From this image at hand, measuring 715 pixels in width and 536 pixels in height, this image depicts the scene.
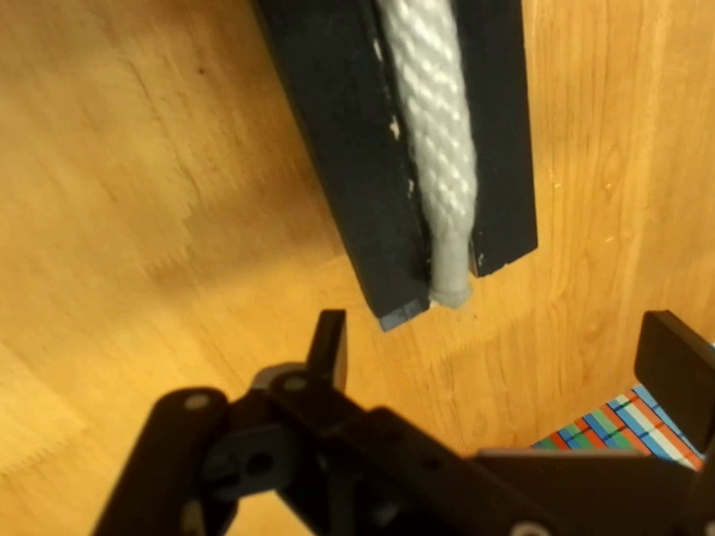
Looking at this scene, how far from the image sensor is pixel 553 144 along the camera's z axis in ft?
0.83

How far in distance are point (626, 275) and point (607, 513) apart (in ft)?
0.96

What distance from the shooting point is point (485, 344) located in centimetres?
32.2

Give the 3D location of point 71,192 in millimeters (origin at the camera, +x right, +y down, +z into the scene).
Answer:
(-94, -25, 188)

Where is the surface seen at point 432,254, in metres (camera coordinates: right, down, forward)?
(0.025, -0.004, 0.178)

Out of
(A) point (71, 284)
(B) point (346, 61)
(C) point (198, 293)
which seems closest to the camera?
(B) point (346, 61)

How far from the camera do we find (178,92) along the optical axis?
0.18 m

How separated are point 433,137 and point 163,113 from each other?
9.2cm

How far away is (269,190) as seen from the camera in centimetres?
21.4

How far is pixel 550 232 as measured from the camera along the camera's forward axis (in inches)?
11.34

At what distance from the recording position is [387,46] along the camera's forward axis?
138 millimetres

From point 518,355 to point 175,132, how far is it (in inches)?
9.67

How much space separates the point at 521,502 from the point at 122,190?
0.17 m

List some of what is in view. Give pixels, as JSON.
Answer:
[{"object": "rope", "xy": [440, 134]}]

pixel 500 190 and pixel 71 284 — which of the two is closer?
pixel 500 190

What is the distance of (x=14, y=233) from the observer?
0.19 m

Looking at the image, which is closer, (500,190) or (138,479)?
(138,479)

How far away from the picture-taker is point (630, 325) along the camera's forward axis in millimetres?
375
